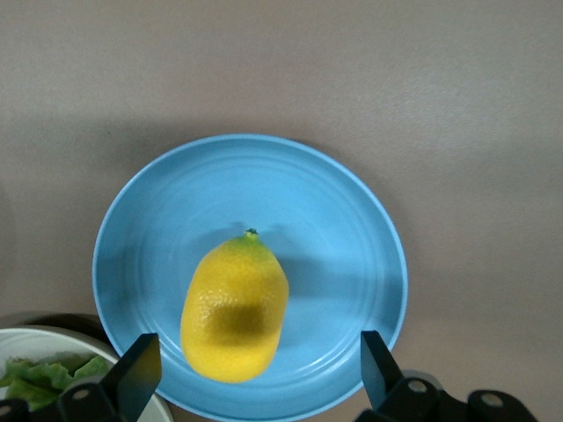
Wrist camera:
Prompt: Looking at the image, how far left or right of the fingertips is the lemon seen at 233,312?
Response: left: 1.5 cm

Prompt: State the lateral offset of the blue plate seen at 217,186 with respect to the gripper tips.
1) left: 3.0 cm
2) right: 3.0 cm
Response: 1

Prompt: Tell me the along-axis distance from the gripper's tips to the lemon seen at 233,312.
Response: 1.3 cm

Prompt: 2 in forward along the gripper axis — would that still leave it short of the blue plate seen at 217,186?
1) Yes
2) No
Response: 1

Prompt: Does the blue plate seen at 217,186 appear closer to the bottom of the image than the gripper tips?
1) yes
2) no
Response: 2

